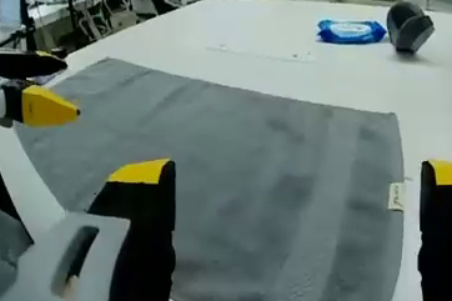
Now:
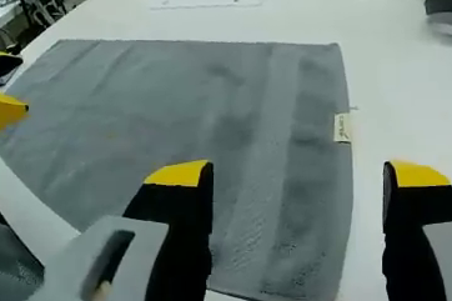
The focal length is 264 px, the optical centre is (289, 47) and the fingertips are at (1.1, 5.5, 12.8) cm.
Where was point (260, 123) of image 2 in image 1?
[317, 183]
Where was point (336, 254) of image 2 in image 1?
out of view
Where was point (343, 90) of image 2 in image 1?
[399, 160]
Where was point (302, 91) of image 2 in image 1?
[360, 157]
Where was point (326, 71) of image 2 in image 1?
[383, 140]
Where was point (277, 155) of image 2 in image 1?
[332, 216]
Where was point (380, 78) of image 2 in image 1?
[433, 150]
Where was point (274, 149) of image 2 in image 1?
[328, 210]
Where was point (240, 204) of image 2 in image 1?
[291, 259]
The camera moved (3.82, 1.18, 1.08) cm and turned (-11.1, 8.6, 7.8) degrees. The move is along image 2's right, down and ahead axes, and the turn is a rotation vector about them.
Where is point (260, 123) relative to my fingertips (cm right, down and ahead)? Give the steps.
Same point in image 1: (317, 183)
Lens distortion: too large to triangulate
Depth ≈ 27.8 cm
Right of the camera ≈ -3.2 cm
Down from the camera ≈ 8.3 cm
From the fingertips = (right, down, depth) − fingertips = (-3.2, 8.3, 27.8) − (1.1, 5.5, 12.8) = (-4.3, 2.8, 15.0) cm
Between the fingers? no
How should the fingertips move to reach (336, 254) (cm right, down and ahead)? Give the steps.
Same point in image 1: out of view, so can't triangulate
Depth ≈ 15.3 cm
Right of the camera ≈ 3.6 cm
Down from the camera ≈ 15.8 cm
From the fingertips = (right, down, depth) − fingertips = (3.6, 15.8, 15.3) − (1.1, 5.5, 12.8) = (2.5, 10.3, 2.5) cm
Between the fingers? no
